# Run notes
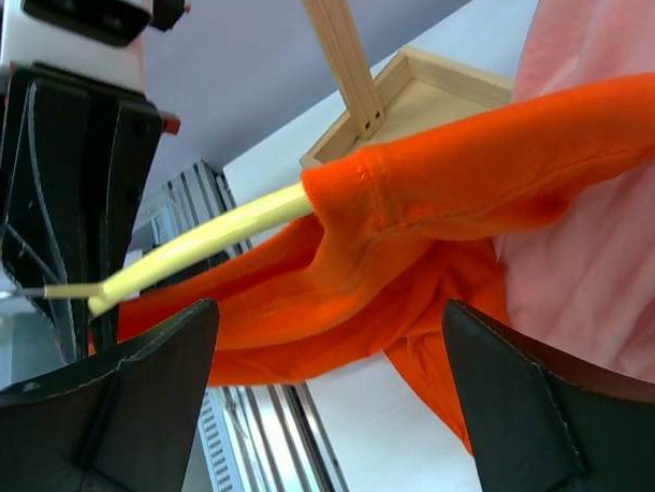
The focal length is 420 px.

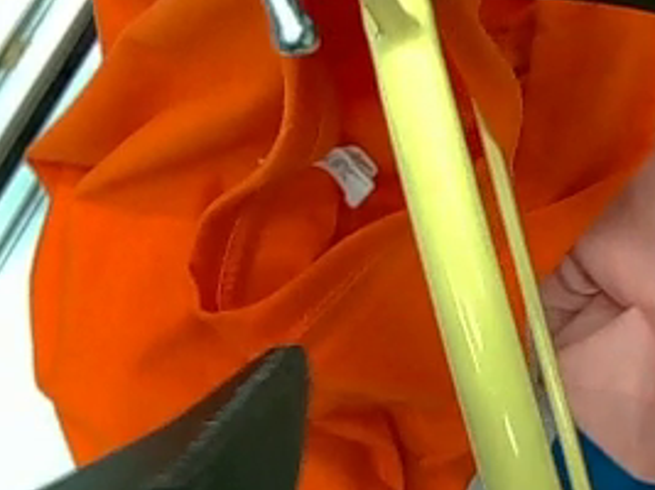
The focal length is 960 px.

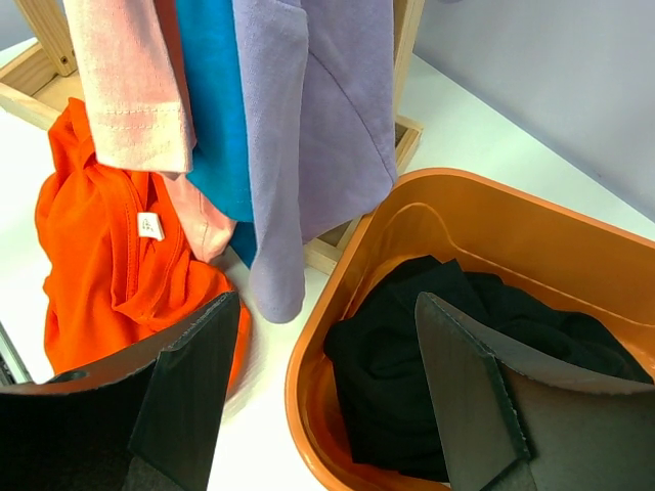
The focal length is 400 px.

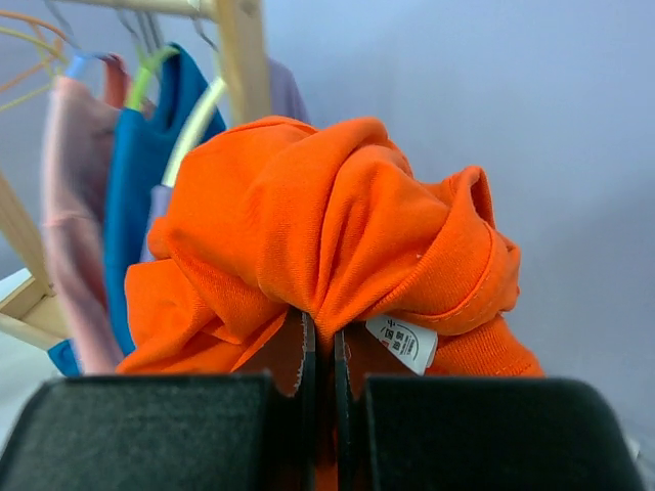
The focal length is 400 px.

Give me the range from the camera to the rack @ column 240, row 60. 31.4 cm
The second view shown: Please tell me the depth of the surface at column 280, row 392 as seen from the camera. 13.4 cm
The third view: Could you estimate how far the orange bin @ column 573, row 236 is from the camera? 35.0 cm
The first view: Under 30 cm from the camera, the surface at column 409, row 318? No
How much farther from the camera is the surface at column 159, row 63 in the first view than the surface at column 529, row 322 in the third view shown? 28.0 cm
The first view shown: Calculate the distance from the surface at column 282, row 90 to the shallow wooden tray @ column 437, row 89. 26.4 cm
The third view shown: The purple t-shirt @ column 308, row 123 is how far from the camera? 23.3 cm
